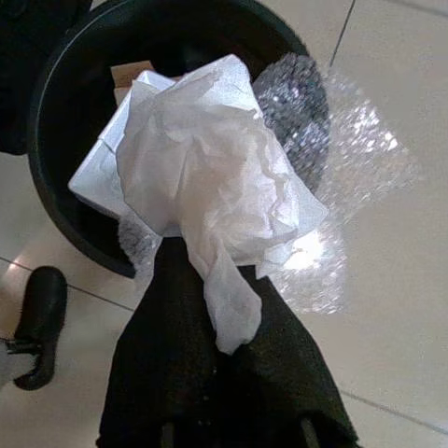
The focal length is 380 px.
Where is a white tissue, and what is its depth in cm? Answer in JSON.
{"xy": [209, 177], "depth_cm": 7.9}
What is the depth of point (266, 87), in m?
0.283
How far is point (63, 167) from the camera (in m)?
0.340
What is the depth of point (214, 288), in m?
0.064
